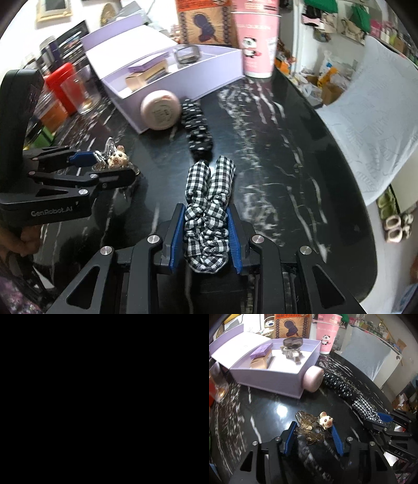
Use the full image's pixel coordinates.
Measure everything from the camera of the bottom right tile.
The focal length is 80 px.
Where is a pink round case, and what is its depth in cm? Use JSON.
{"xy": [313, 379], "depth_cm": 12.5}
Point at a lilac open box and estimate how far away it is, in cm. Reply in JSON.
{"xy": [282, 382], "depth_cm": 12.5}
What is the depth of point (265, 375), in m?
0.118
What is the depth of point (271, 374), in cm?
11.3
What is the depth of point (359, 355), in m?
0.566
